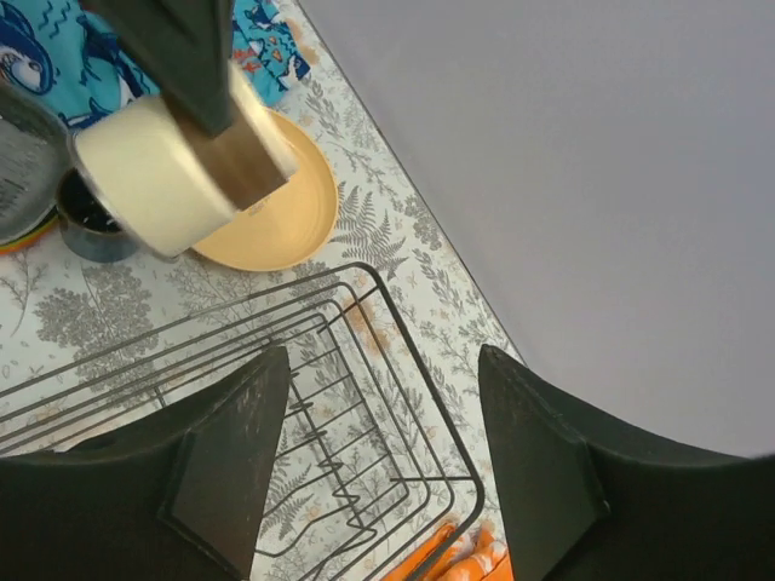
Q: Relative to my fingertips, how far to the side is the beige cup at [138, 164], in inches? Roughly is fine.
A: Left by 4 in
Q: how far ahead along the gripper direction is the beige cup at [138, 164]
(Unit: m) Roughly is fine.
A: 0.10 m
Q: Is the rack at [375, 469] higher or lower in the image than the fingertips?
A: Lower
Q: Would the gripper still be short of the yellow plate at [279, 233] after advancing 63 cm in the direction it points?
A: No
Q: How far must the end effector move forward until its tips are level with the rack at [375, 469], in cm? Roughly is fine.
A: 10 cm
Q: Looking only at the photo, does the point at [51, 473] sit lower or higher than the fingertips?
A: Lower
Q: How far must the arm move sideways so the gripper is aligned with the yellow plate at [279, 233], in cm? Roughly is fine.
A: Left by 12 cm
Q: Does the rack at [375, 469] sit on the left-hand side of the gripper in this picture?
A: Yes
